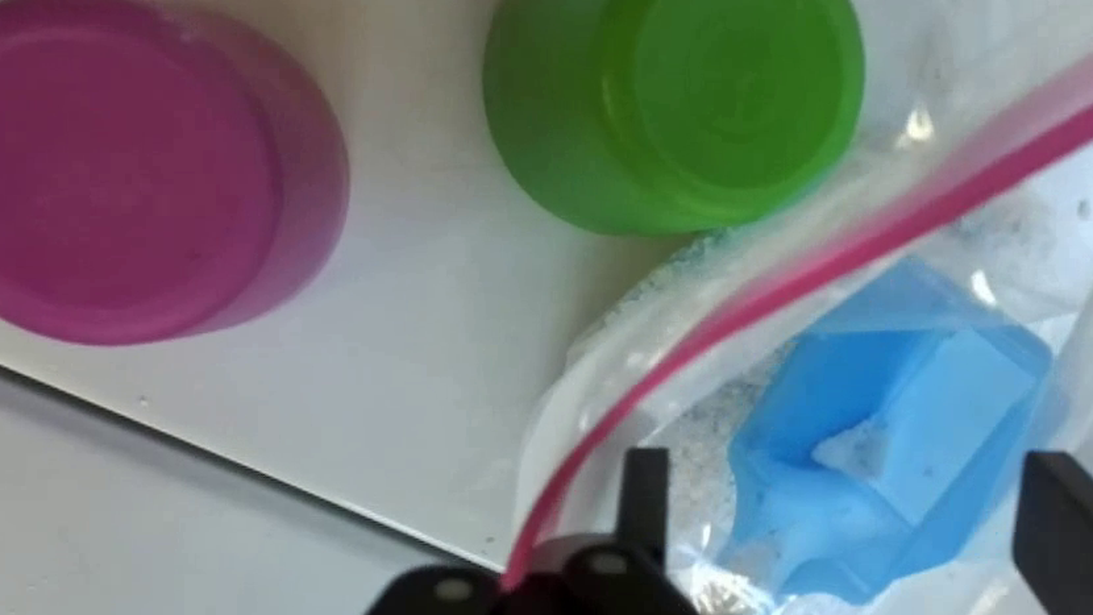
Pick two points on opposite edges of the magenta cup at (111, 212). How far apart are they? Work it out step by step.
True size ≈ 5.7 cm
Edges: (92, 344), (143, 0)
Apparent size = √((143 - 92)² + (344 - 0)²) = 348 px
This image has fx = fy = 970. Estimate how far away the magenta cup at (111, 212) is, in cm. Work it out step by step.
Depth = focal length · true size / apparent size = 970 · 5.7 / 348 = 15.9 cm
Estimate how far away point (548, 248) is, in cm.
26.6
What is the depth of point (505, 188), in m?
0.258
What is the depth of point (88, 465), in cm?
24.3
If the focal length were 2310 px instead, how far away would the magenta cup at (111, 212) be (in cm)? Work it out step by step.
Depth = focal length · true size / apparent size = 2310 · 5.7 / 348 = 37.8 cm
